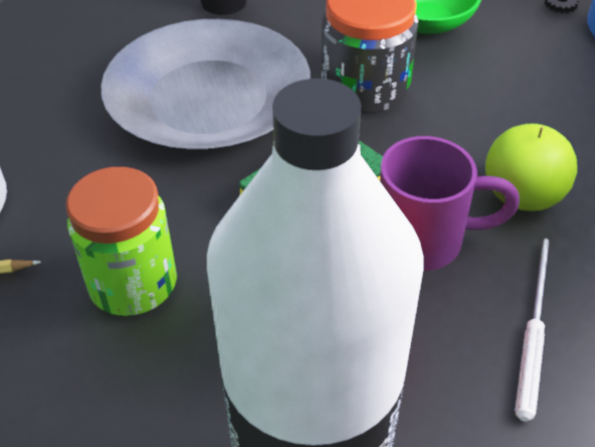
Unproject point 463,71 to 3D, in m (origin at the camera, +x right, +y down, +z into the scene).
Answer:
(0.164, -0.149, 0.786)

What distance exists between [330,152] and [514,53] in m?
0.596

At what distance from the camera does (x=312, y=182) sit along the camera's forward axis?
0.276 m

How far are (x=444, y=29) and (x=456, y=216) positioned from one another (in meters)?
0.292

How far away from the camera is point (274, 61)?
2.551ft

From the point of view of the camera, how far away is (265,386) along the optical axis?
330 mm

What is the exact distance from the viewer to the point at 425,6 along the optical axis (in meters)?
0.856

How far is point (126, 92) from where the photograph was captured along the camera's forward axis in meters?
0.746

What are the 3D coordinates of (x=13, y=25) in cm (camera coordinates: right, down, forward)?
(-30.1, -20.9, 84.4)

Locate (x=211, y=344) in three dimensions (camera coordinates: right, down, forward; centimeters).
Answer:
(-6.1, 8.6, 57.6)

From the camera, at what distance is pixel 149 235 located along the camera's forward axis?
542 mm

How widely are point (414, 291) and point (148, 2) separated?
0.653 metres

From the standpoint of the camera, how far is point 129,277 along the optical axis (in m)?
0.555

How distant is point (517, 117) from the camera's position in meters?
0.740

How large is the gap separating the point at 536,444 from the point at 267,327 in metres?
0.296

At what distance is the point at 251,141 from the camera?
720mm
